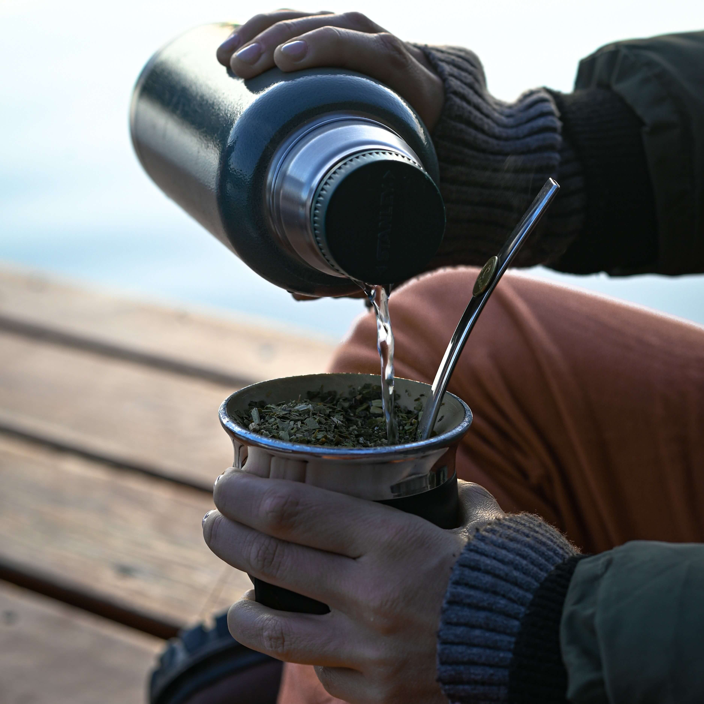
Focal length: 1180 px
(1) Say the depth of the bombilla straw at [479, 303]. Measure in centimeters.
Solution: approx. 47.3 cm
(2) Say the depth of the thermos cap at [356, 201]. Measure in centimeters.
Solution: approx. 45.2 cm
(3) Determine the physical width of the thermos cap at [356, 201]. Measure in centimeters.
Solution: approx. 6.0 cm
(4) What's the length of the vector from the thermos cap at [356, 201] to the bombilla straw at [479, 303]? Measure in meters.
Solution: approx. 0.066 m
